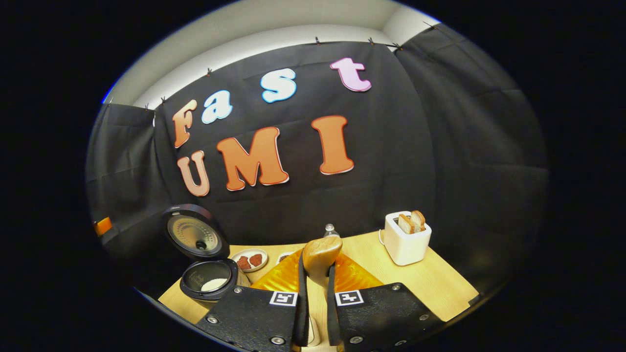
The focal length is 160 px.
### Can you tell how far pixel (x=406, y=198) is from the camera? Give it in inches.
28 inches

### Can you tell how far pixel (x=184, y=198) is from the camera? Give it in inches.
33 inches

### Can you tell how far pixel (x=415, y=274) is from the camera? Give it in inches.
13 inches

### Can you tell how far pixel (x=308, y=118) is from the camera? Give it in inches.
27 inches

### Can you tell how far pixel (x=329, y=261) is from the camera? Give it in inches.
4 inches

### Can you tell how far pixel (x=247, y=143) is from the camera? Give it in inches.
28 inches

